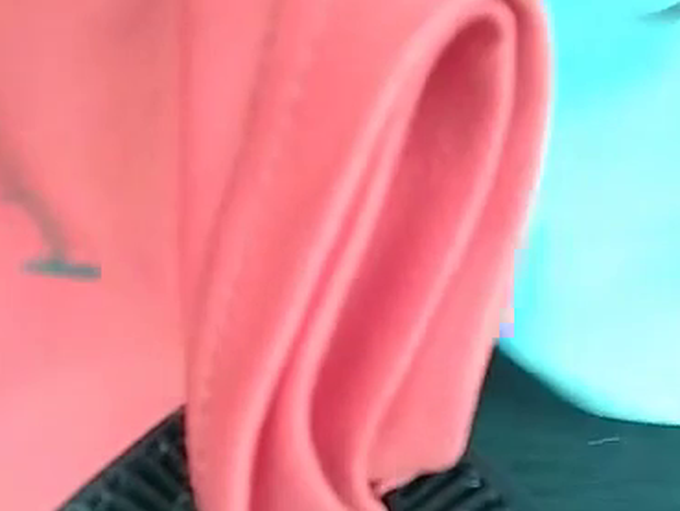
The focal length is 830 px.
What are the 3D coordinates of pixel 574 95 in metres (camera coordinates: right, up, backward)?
(0.043, 0.030, -0.157)

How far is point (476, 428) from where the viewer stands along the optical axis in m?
0.191

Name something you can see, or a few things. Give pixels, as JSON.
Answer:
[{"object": "red shirt", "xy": [26, 205]}]

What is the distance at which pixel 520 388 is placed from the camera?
0.189 metres

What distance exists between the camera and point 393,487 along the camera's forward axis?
0.344ft

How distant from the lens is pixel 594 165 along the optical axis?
159 mm

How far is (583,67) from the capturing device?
15.5 cm

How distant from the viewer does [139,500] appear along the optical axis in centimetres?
9.9

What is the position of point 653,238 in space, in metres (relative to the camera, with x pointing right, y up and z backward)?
(0.060, 0.003, -0.162)

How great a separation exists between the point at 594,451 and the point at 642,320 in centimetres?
4.1

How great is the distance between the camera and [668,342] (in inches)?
6.58

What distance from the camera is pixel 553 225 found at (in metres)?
0.162
